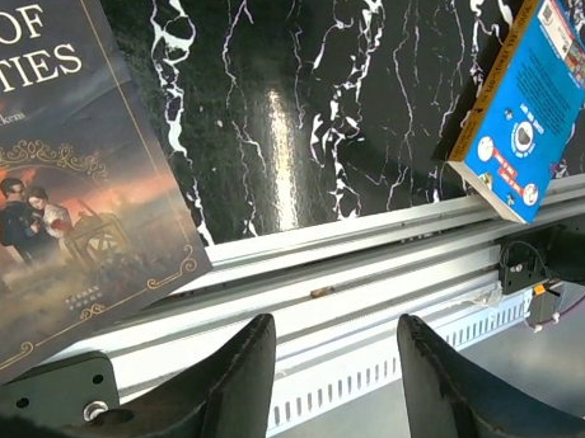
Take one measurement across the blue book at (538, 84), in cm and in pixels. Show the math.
Actual span ~ 20.1 cm
Edges: (486, 198), (568, 21)
Apparent span = sqrt((568 - 486)**2 + (198 - 21)**2) = 195 px
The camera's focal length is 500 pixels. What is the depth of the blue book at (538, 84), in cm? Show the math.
Distance from the camera = focal length * actual span / apparent span = 500 * 20.1 / 195 = 51.5 cm
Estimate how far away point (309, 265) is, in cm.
40.3
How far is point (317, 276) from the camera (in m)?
0.402
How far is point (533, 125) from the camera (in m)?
0.503
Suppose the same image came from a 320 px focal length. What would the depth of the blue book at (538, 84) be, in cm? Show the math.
Distance from the camera = focal length * actual span / apparent span = 320 * 20.1 / 195 = 33.0 cm
